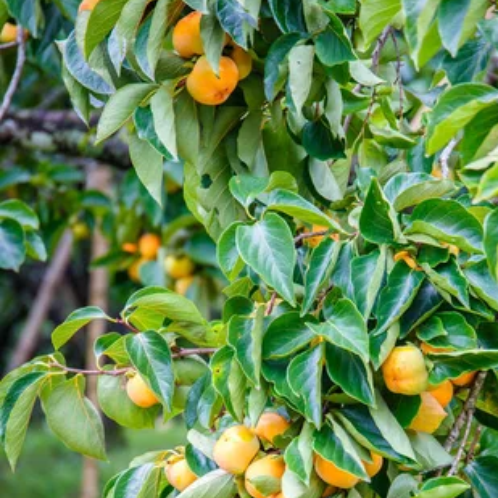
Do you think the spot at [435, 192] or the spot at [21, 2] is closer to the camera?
the spot at [435, 192]
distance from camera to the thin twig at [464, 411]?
roughly 5.7 ft
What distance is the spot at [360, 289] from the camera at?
roughly 5.3 ft
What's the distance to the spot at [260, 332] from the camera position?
roughly 5.4 ft
